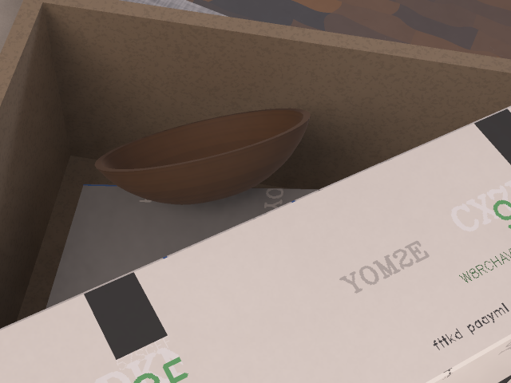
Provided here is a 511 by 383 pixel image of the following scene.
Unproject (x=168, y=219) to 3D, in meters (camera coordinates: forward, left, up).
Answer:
(0.351, 0.039, -0.013)

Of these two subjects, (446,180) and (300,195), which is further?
(300,195)

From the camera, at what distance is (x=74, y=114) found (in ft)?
1.378

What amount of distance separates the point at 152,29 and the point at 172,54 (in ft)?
0.057

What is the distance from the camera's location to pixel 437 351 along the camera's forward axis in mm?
173

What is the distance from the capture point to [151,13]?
0.358 meters

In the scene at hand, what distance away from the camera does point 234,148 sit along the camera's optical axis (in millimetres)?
376

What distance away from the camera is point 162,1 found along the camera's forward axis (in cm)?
53.5

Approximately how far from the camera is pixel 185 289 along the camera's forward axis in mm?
176

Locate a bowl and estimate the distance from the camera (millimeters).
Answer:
[203, 144], 381 millimeters

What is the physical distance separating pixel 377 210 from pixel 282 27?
186mm

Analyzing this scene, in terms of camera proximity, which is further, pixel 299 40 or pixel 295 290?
pixel 299 40

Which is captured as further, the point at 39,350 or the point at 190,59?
the point at 190,59

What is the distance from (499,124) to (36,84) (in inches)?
9.05

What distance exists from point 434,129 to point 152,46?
14.7 cm

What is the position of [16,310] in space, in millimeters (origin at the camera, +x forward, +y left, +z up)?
(388, 120, -60)

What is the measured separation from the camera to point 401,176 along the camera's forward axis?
0.200 m

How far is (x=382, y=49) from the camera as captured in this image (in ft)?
1.173
